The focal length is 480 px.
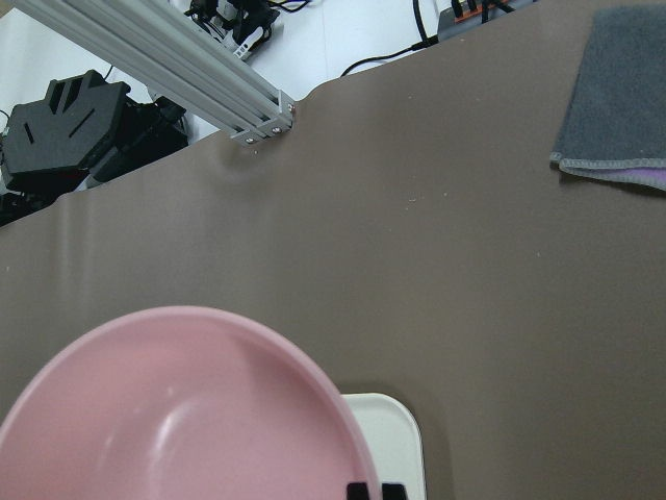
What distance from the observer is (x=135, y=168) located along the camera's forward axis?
2.121 ft

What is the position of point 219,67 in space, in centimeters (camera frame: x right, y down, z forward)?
(-9.4, -14.7, 39.1)

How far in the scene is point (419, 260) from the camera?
381 mm

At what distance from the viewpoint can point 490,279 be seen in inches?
13.77

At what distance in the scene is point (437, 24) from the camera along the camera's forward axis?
1.723ft

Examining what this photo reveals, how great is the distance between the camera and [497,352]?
0.337 meters

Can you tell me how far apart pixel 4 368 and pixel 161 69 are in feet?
1.752

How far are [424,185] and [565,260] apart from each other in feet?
0.400

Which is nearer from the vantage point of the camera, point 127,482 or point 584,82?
point 127,482

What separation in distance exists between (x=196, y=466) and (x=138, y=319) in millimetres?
66

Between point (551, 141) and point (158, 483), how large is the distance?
0.324 metres

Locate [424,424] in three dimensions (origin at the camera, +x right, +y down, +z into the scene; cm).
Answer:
(6.6, 12.9, 35.3)

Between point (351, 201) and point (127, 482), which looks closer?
point (127, 482)

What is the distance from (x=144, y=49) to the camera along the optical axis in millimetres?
357

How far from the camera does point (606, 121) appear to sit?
0.324m

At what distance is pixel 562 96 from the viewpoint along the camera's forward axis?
1.146 ft

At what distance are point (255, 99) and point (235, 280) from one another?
174 millimetres

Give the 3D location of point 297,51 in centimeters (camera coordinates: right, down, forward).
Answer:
(-5.0, -26.3, 64.2)

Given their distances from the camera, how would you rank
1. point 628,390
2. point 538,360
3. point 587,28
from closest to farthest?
point 628,390 → point 538,360 → point 587,28

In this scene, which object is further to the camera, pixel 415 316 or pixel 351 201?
pixel 351 201

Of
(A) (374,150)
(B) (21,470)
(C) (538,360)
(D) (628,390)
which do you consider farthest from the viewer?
(A) (374,150)

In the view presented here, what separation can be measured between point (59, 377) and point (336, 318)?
9.78 inches

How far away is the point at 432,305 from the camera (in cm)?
36.8
